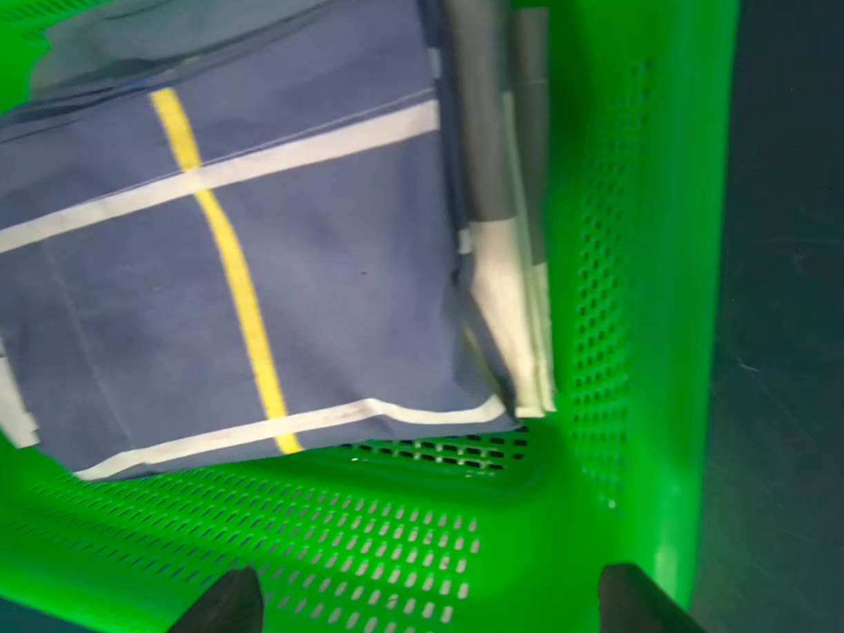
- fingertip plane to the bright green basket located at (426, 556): 8 centimeters.
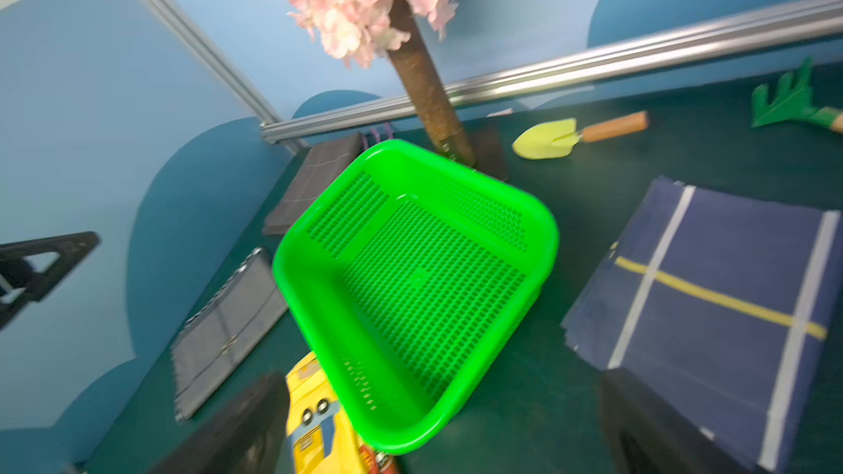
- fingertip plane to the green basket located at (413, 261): 37 centimeters.
